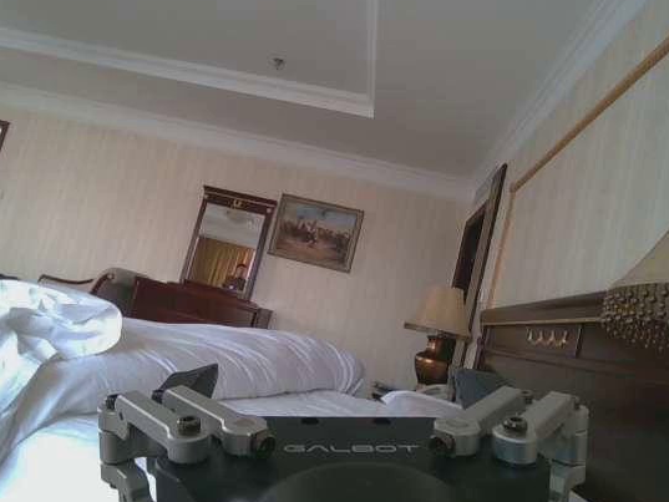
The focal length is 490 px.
Could you tell me how far apart the point at [6, 165] and the point at [587, 234] really are? 5.41 m
Could you tell me how far apart the point at [172, 290] and the point at [31, 113] really are? 2.67 m
Could you tell me how far apart the point at [213, 219] and the point at [660, 168] really are? 3.89 m
Is the point at [213, 219] nearer to the point the photo was taken from than the point at [660, 168]? Yes or no? no
depth of the point at [247, 338] 1.90 m
How much distance separates the camera from the point at [587, 234]? 1.73 m
i need the depth for the point at [172, 290] 4.14 m
